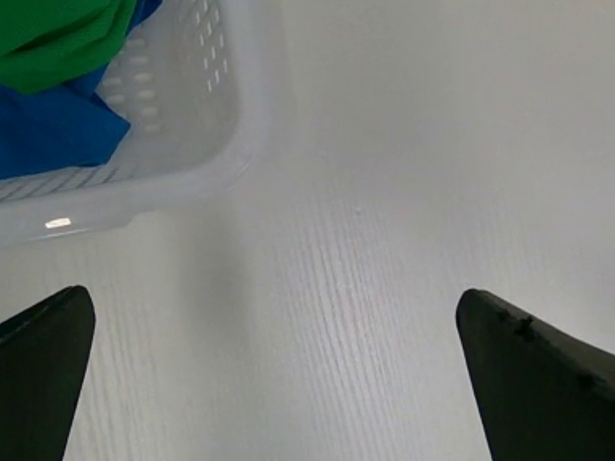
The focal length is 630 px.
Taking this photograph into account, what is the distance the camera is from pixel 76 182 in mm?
252

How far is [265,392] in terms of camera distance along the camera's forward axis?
33.9 centimetres

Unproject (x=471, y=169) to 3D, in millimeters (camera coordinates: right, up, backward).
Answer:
(94, 35, -363)

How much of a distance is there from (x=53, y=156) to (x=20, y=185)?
0.095ft

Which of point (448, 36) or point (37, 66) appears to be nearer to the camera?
point (37, 66)

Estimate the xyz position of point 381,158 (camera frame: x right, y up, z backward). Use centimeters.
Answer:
(4.1, 4.1, -35.5)

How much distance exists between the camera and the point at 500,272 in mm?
363

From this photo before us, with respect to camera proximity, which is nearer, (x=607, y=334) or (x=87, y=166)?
(x=87, y=166)

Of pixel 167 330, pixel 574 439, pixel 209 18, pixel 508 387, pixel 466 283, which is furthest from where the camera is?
pixel 466 283

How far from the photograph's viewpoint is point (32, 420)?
11.2 cm

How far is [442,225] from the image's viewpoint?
0.359m

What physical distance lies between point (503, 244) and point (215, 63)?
199mm

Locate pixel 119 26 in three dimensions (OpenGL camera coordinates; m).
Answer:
(-0.087, 0.094, -0.285)

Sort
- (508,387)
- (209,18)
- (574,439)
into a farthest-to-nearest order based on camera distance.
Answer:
(209,18) > (508,387) > (574,439)

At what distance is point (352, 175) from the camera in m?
0.352

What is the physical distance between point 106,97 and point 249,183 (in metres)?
0.089

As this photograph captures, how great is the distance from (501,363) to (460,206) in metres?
0.245

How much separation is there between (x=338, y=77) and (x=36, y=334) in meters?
0.270

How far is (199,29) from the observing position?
0.278 meters

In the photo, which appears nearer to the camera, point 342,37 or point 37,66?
point 37,66

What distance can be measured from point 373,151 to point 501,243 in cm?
9.1

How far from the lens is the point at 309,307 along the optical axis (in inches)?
13.58

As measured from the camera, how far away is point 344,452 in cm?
34.5
